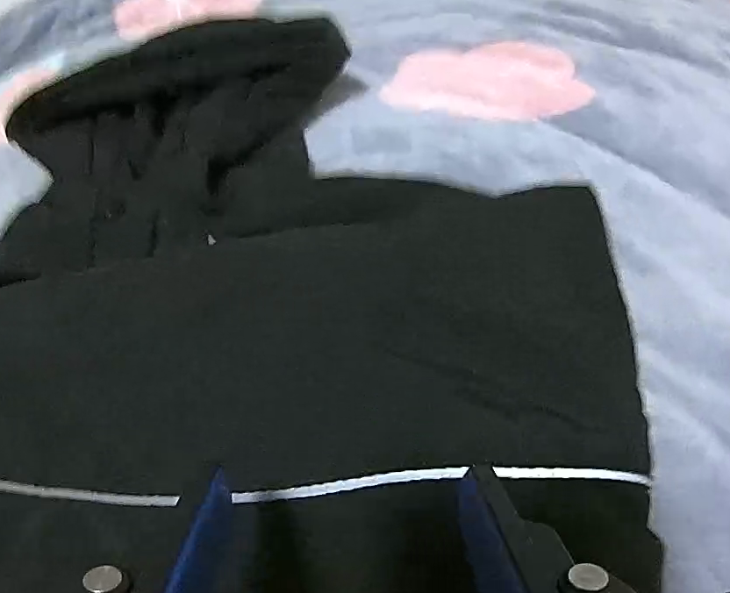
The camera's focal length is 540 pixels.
Taking 0.1 m as the threshold, is the point at <306, 483> beyond it from the camera? Return a boolean.
True
Give the pixel coordinates of the large black hooded jacket.
<314, 355>
